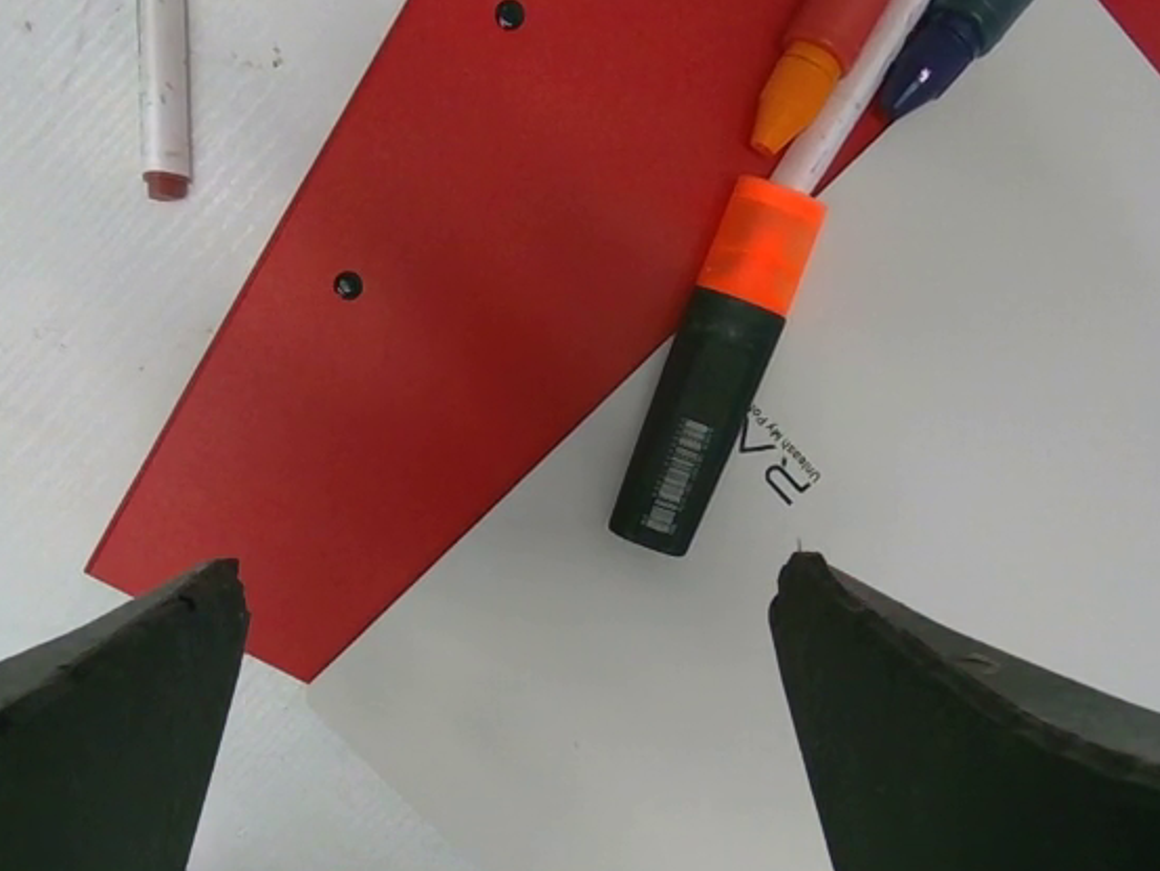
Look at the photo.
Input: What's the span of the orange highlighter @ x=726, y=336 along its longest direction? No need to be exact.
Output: The span of the orange highlighter @ x=726, y=336 along its longest direction is 10 centimetres.
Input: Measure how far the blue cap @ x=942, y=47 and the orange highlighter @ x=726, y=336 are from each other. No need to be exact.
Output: In the real scene, the blue cap @ x=942, y=47 and the orange highlighter @ x=726, y=336 are separated by 10 centimetres, point to point.
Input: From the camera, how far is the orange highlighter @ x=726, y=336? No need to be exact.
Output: The photo places the orange highlighter @ x=726, y=336 at a depth of 25 centimetres.
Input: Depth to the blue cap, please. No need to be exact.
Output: The photo places the blue cap at a depth of 24 centimetres.
